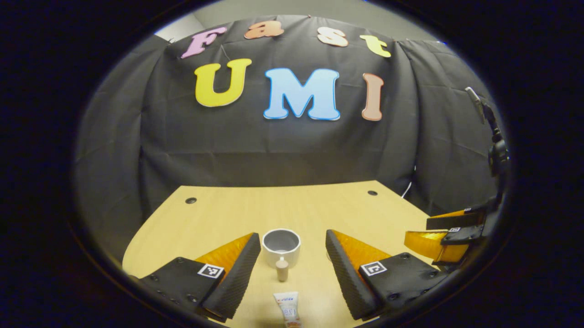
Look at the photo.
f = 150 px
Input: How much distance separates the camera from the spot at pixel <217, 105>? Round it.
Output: 50 cm
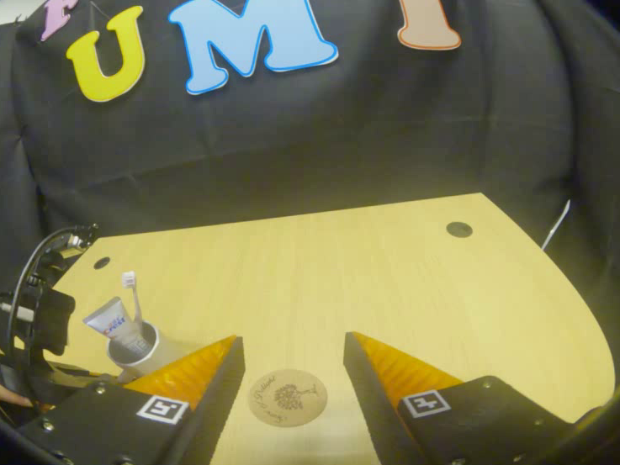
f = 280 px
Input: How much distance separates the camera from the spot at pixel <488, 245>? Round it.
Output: 43 cm
